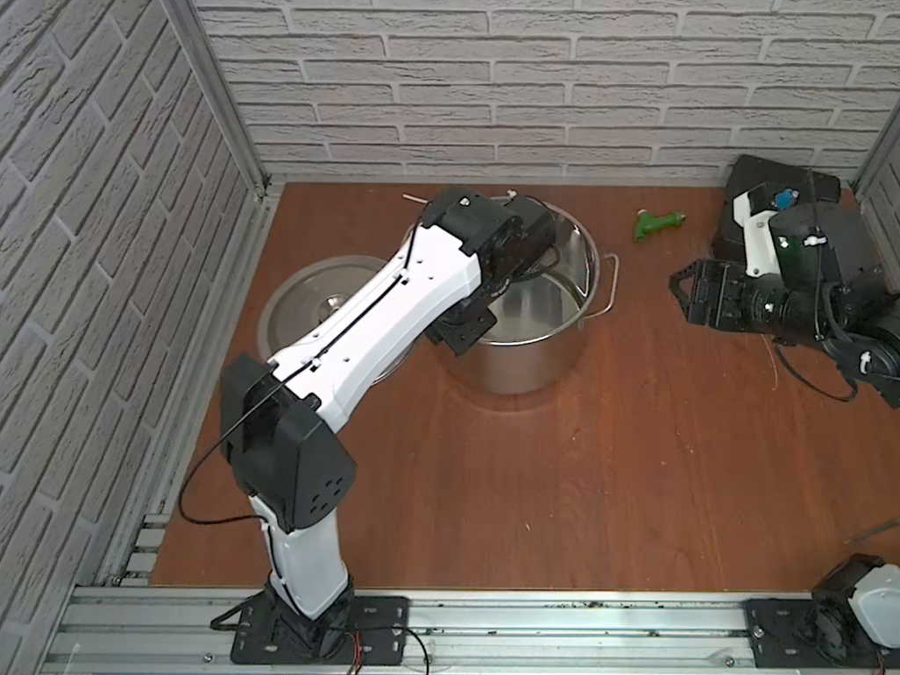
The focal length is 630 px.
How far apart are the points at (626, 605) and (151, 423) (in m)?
0.720
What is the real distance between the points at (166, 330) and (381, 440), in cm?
38.3
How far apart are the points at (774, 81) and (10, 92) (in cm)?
106.7
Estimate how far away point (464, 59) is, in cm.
106.4
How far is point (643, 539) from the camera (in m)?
0.832
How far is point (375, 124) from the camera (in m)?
1.168
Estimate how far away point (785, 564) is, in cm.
81.1
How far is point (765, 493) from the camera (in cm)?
86.8
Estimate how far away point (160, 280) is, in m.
0.949
